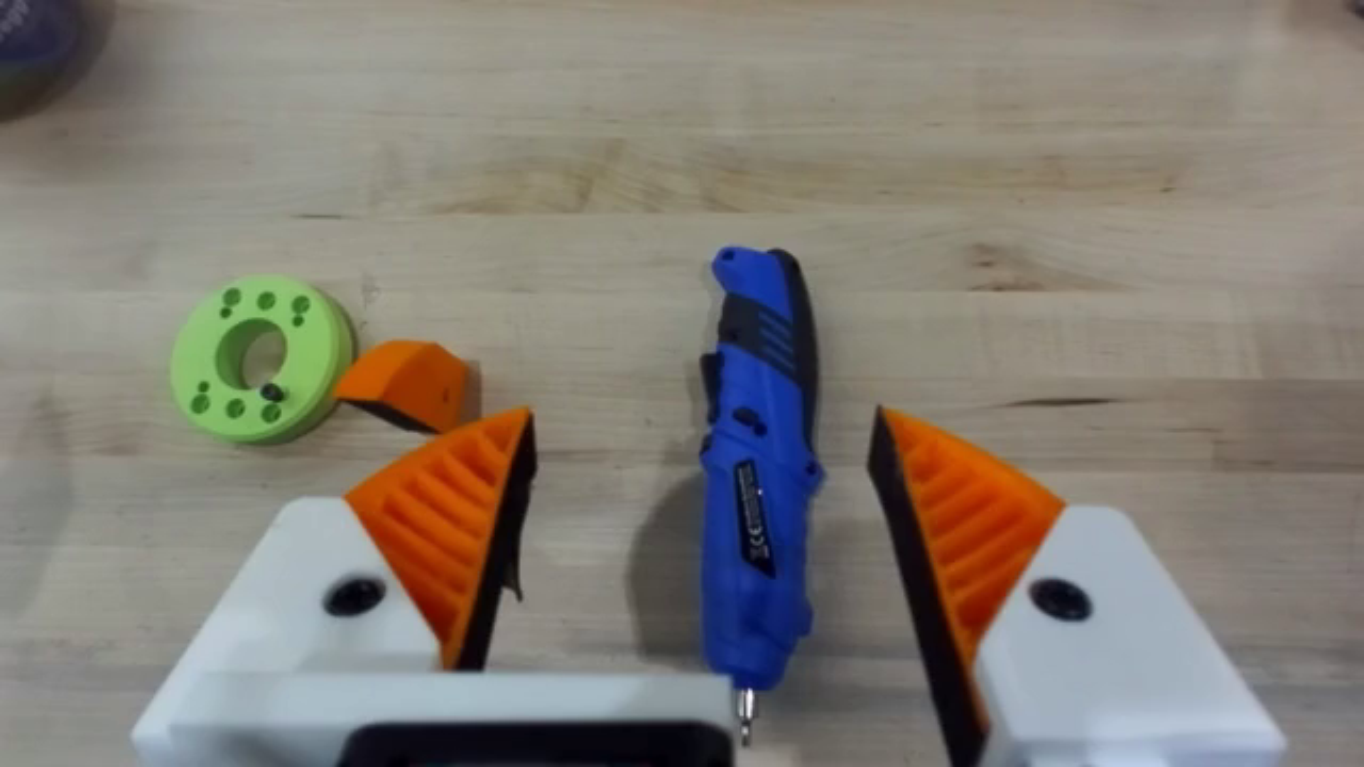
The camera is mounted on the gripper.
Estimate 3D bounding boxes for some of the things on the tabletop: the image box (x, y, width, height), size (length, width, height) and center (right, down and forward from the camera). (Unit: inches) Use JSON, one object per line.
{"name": "blue electric screwdriver", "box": [701, 247, 122, 499], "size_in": [8.0, 1.9, 3.1], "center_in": [1.4, 1.5, 13.6]}
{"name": "orange plastic part", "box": [335, 341, 132, 92], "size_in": [1.5, 1.3, 3.0], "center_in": [-4.8, 0.1, 14.4]}

